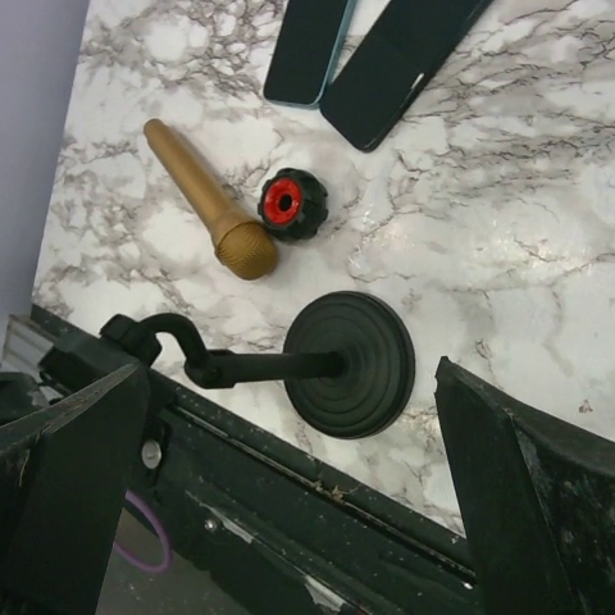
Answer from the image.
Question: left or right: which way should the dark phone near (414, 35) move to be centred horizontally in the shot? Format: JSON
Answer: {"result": "left"}

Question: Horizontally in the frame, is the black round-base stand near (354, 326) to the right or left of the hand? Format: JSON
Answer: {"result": "right"}

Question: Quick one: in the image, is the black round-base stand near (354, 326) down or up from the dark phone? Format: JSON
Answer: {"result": "down"}

